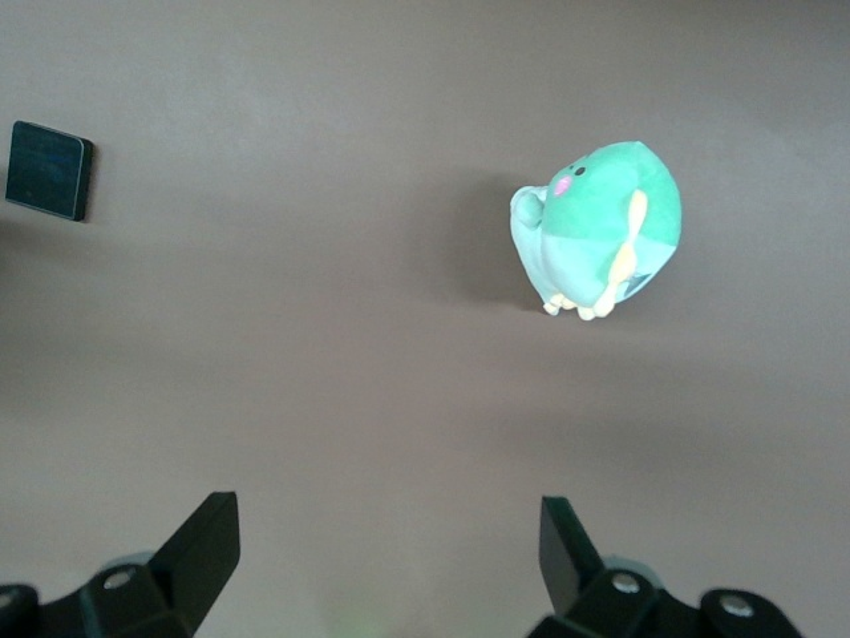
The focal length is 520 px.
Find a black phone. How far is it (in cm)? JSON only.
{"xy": [49, 168], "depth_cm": 52.8}
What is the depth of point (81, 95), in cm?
52.2
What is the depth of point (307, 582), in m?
0.64
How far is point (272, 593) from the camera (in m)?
0.64
